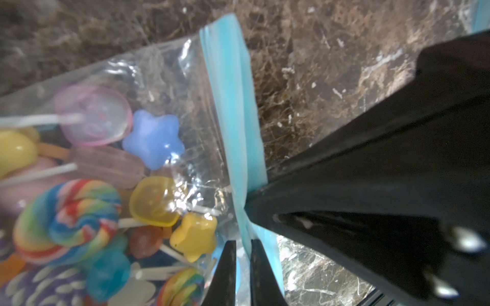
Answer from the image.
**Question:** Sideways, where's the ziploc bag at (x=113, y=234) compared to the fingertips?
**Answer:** left 51 mm

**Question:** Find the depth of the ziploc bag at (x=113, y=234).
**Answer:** approximately 67 mm

